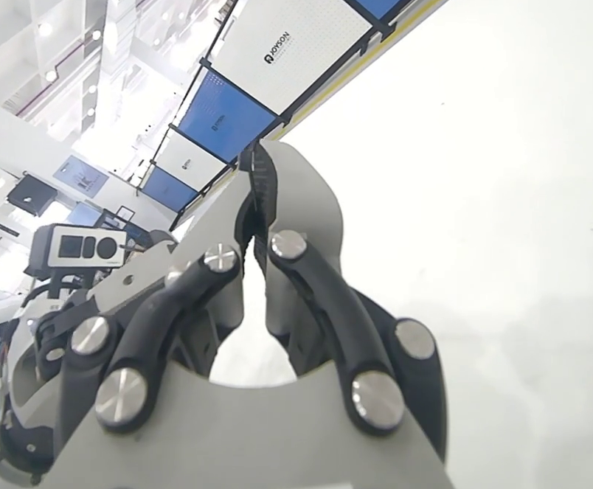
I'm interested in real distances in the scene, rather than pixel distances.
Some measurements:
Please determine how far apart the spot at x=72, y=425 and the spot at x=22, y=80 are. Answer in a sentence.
The distance of the spot at x=72, y=425 from the spot at x=22, y=80 is about 5.556 meters.
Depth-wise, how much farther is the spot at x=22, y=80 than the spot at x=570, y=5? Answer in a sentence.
Relative to the camera, the spot at x=22, y=80 is deeper than the spot at x=570, y=5 by 3.502 meters.
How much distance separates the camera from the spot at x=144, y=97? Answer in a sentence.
The distance from the camera to the spot at x=144, y=97 is 5.038 meters.
